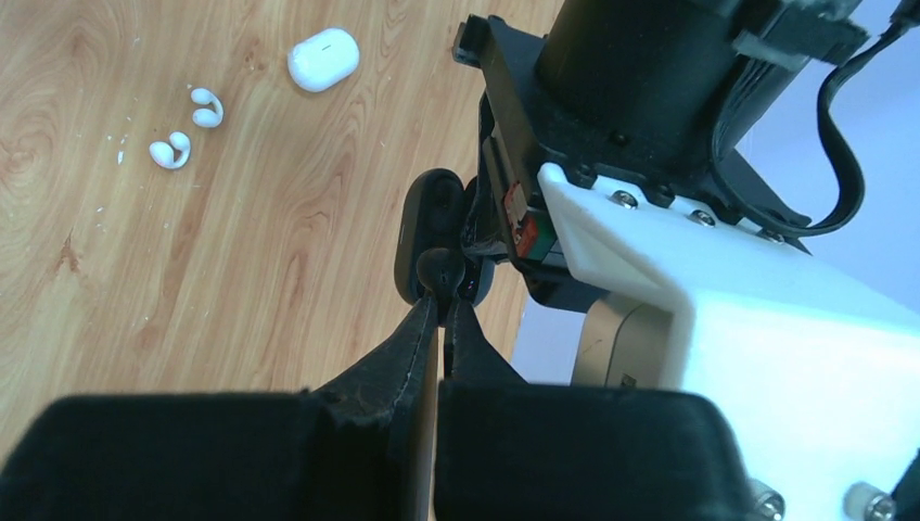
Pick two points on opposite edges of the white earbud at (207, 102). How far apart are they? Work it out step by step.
Real span ≈ 2.8 cm
Opposite edges: (207, 89), (207, 127)
Span in the image = 127 − 89 = 38 px
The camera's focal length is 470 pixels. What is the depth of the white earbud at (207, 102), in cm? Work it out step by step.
Distance from the camera = focal length × real span ÷ span in the image = 470 × 2.8 ÷ 38 = 34.6 cm
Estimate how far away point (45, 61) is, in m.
0.286
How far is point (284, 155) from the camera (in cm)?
39.7
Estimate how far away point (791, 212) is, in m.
0.114
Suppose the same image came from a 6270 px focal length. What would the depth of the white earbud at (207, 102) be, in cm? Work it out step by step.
Distance from the camera = focal length × real span ÷ span in the image = 6270 × 2.8 ÷ 38 = 462.0 cm
